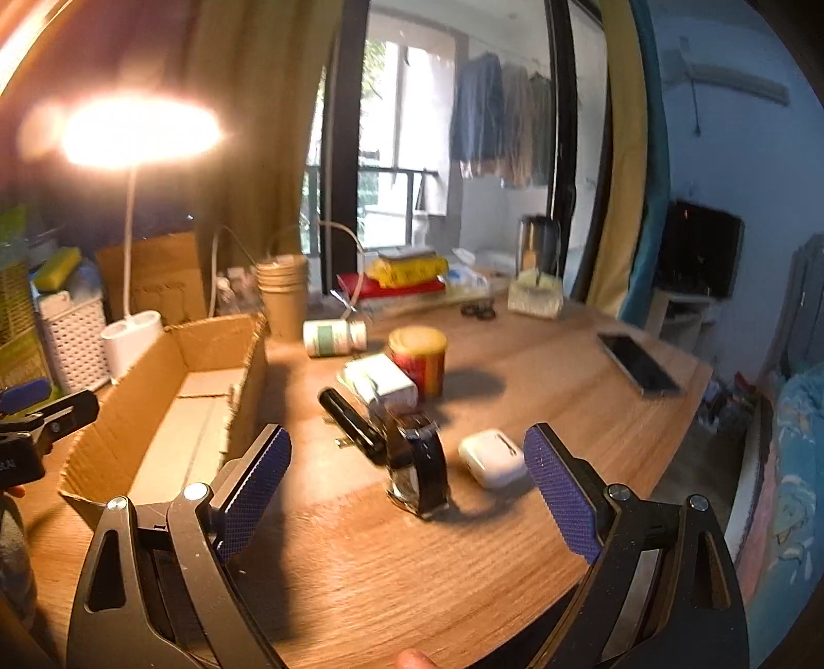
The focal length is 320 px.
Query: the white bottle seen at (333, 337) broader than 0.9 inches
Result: yes
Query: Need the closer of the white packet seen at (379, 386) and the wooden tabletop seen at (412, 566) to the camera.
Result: Looks like the wooden tabletop.
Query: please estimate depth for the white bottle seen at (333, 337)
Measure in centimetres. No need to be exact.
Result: It's 38 centimetres away.
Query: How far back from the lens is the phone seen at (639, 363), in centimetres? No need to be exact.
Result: About 36 centimetres from the camera.
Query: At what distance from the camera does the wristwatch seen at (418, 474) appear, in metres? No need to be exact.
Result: It's 0.18 metres away.
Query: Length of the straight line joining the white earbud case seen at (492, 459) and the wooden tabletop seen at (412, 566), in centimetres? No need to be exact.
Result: roughly 10 centimetres
